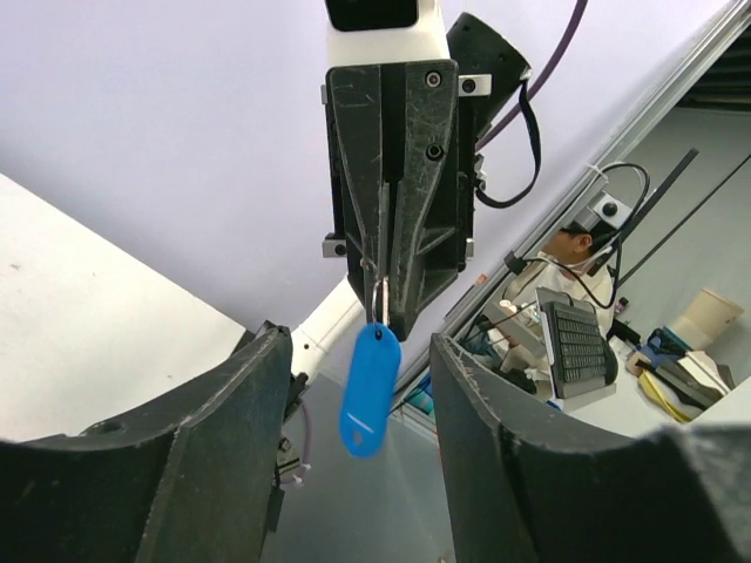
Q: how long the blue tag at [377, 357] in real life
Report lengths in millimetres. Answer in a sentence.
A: I'd put the blue tag at [377, 357] at 47 mm.
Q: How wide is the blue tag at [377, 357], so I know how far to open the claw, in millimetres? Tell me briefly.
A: The blue tag at [377, 357]: about 16 mm.
